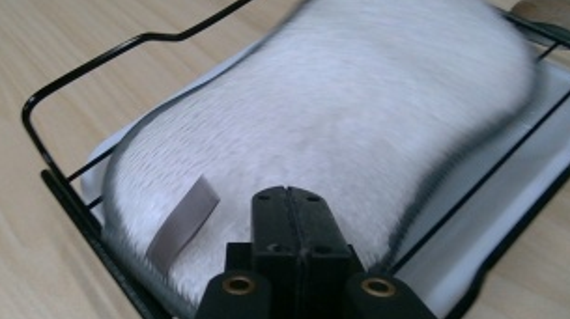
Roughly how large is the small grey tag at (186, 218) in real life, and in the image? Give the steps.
True span ~ 2.3 cm
Edge pixels: (153, 264), (210, 185)
Span in the image = sqrt((210 - 153)**2 + (264 - 185)**2) = 97 px
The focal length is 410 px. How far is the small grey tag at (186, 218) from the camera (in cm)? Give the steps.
Distance = focal length * true span / span in the image = 410 * 2.3 / 97 = 9.7 cm
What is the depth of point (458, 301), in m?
0.15
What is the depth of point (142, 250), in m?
0.10
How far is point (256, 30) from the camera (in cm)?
24.1
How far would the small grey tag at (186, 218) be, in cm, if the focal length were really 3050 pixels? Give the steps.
Distance = focal length * true span / span in the image = 3050 * 2.3 / 97 = 72.3 cm
